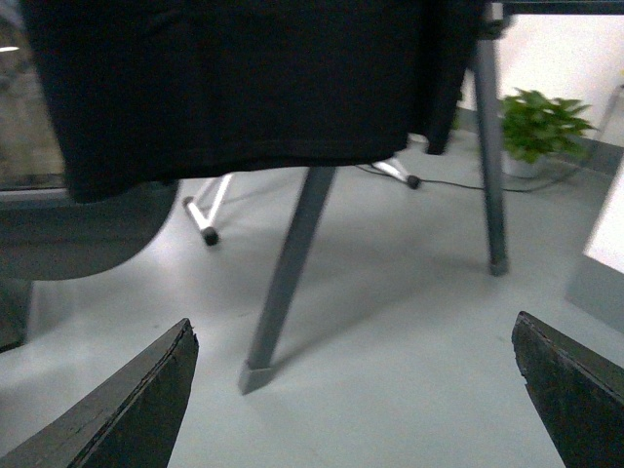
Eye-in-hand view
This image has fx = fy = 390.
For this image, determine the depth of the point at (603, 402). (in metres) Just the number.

0.072

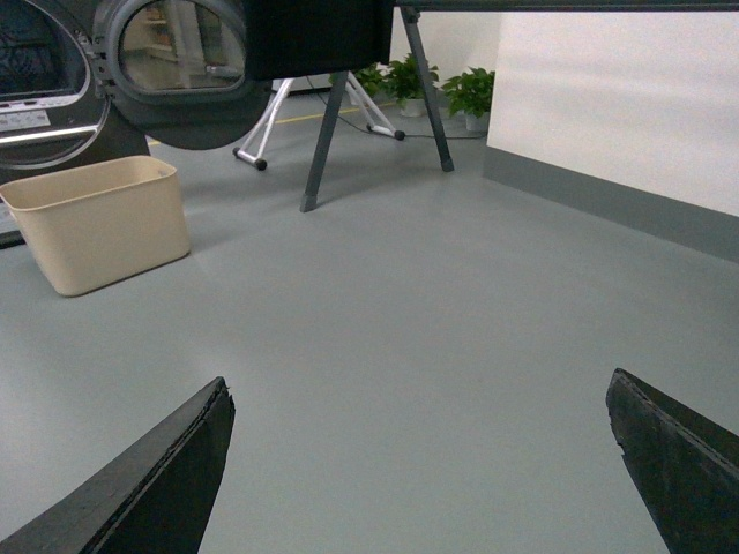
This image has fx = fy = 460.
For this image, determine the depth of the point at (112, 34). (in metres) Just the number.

1.167

